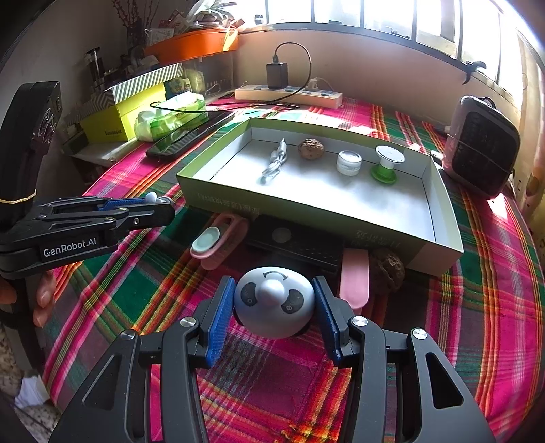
**Question:** Can you see whether point (425, 170) or point (111, 235) is farther from the camera?
**Answer:** Of point (425, 170) and point (111, 235), the more distant from the viewpoint is point (425, 170).

**Question:** Which is closer to the camera if you compare point (437, 223) and point (243, 315)?
**Answer:** Looking at point (437, 223) and point (243, 315), the camera sits closer to point (243, 315).

**Question:** Calculate the distance from point (205, 270) to point (243, 315). I need it in mm.
**Answer:** The actual distance between point (205, 270) and point (243, 315) is close to 58 millimeters.

**Question:** Give me the range from the camera to point (327, 109). I need it in mm.
**Answer:** Seen from the camera, point (327, 109) lies at a depth of 368 millimeters.

**Question:** Estimate how far from the lens point (205, 270) is. I need it in mm.
**Answer:** The picture puts point (205, 270) at a depth of 149 millimeters.

**Question:** Estimate the camera's range to point (117, 269). I need it in mm.
**Answer:** Point (117, 269) sits 150 millimeters from the camera.

